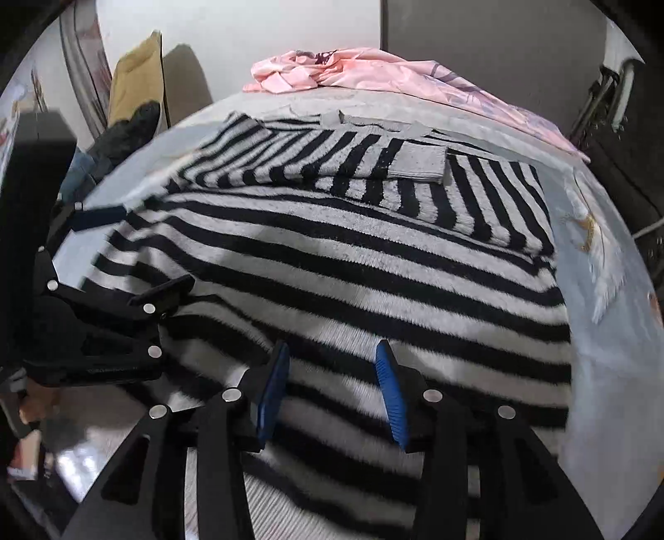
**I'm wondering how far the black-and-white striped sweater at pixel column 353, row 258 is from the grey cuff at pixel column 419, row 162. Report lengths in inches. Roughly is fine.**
5 inches

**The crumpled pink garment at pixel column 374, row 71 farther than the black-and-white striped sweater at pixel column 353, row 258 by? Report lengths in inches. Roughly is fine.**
12 inches

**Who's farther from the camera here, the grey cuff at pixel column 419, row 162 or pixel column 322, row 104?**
Pixel column 322, row 104

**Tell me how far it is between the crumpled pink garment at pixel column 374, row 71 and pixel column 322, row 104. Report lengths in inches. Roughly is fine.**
9 inches

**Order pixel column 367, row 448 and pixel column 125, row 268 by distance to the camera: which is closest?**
Pixel column 367, row 448

